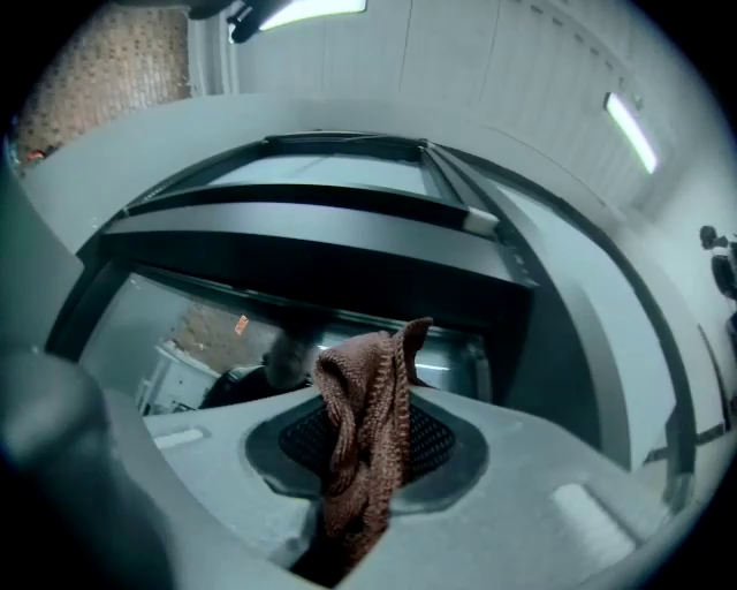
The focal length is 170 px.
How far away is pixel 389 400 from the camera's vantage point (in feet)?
0.260

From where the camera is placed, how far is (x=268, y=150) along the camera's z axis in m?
0.642

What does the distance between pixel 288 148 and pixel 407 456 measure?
105.1 centimetres

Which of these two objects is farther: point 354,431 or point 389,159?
point 389,159

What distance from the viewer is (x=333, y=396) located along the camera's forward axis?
7.5cm

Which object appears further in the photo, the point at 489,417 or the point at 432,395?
the point at 432,395

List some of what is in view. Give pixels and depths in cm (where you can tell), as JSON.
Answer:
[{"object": "glass", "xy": [219, 335]}, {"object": "cloth", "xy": [362, 426], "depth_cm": 7.6}]

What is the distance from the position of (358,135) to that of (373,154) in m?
0.111

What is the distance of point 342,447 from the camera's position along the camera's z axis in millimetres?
66

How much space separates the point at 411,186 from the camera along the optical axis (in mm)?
454

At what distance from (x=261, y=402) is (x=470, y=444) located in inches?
3.23

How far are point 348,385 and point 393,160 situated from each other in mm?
854

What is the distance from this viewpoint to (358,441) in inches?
2.86

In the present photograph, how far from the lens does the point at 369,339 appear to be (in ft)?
0.296

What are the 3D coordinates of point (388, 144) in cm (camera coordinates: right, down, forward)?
(7.7, -63.1, 59.5)

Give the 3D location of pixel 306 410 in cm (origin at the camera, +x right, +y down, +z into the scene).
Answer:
(-2.7, 5.0, 6.5)

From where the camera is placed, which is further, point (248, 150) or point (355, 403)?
point (248, 150)

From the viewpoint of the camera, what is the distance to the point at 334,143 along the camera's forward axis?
0.616 meters
